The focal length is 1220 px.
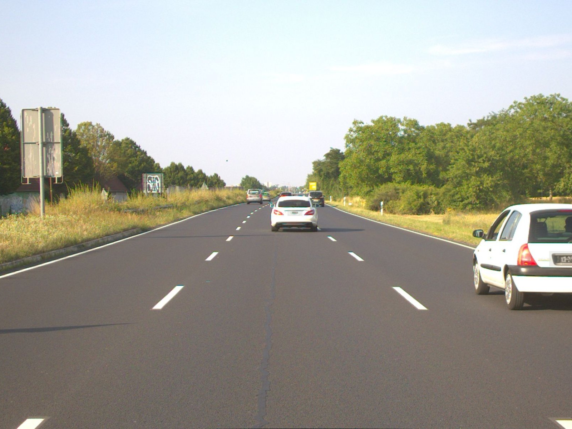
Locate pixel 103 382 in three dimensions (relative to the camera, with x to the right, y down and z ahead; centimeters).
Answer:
(-149, 137, 1008)

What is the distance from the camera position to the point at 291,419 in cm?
837

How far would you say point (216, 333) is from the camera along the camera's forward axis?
1360cm

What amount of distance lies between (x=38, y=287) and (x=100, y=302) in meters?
3.27

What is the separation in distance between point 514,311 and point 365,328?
9.65ft

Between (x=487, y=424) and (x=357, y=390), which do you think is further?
(x=357, y=390)

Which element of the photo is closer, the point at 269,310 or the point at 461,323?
the point at 461,323

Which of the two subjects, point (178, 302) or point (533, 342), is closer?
point (533, 342)

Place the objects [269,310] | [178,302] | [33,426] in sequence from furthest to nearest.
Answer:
[178,302] → [269,310] → [33,426]

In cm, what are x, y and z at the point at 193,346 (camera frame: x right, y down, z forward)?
(-94, 134, 1248)

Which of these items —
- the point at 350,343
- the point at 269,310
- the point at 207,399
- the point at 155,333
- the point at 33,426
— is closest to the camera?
the point at 33,426

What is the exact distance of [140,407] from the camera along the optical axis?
9.01 meters

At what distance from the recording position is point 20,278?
22.2 meters

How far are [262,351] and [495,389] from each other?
9.97 feet

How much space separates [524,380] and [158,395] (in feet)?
10.1

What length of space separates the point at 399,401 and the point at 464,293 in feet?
33.3

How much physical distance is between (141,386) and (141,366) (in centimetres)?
123

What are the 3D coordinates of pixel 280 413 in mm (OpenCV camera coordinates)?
(-40, 1401, 8676)

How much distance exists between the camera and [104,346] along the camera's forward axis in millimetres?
12300

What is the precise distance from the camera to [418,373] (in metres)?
10.7

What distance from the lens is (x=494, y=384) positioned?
997 cm

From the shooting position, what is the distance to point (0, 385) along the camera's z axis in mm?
9992

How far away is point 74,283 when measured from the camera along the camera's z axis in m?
21.0
